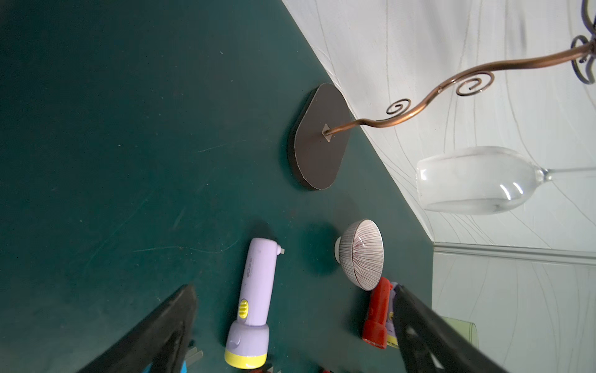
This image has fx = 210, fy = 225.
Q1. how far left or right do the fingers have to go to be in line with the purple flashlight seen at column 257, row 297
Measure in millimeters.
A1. My estimate is 41 mm left.

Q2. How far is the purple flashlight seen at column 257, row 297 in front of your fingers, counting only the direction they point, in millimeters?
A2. Approximately 91 mm.

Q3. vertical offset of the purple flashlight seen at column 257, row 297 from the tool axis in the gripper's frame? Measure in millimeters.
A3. Move the gripper 127 mm down.

